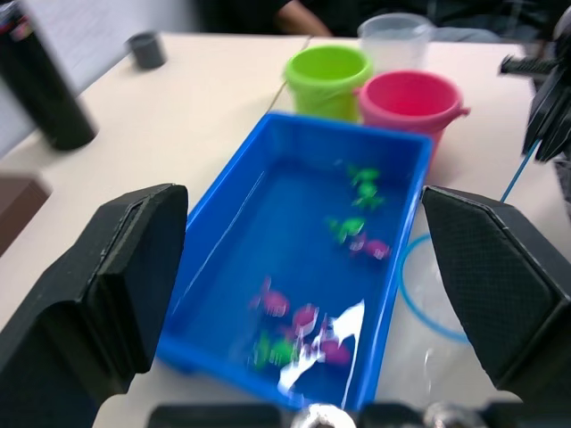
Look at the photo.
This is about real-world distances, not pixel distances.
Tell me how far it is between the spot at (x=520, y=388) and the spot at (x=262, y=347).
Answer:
About 24.3 cm.
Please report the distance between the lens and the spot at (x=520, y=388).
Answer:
I'd estimate 6.5 cm.
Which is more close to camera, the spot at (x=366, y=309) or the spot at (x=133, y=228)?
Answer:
The spot at (x=133, y=228) is nearer the lens.
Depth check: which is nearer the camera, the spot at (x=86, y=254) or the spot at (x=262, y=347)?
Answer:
The spot at (x=86, y=254) is nearer.
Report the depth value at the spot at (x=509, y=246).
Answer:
6.6 cm or so.
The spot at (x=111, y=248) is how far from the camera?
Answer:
Roughly 6.3 cm from the viewpoint.
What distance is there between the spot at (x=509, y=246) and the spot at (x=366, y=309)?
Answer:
approx 25.0 cm
